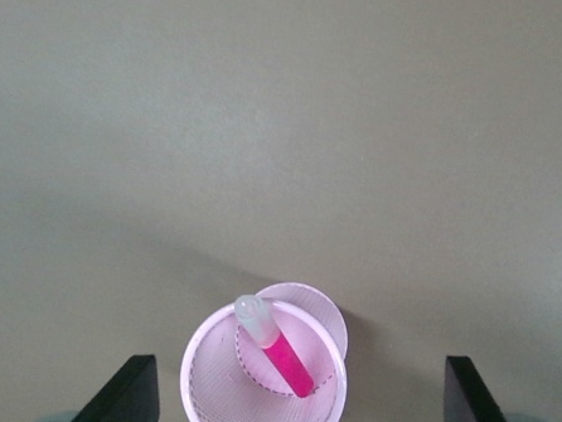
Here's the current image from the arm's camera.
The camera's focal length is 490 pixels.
**Along the viewing direction, how far away is pixel [236, 142]? Roughly is fine.**
14 inches.

**What distance is pixel [207, 373] from the camera at? Roughly is fine.**
12 inches.

**Compared with the pink cup at pixel [263, 392], is the pink marker at pixel [272, 348] closer to the camera? (yes/no)**
Yes.

**Distance from camera to pixel [85, 74]: does it exceed 7 inches? (yes/no)**
Yes.

**What is the distance between the camera and pixel [471, 98]? Roughly is fine.**
13 inches.

**Which is further off, pixel [473, 213] or pixel [98, 38]?**
Pixel [98, 38].

**Straight-line distance, pixel [207, 373] to the pink marker at pixel [272, 348]? Roughly is fine.**
2 inches.

**Give the 3D distance separating the pink cup at pixel [263, 392] and pixel [98, 38]. Roughly is fine.**
11 inches.

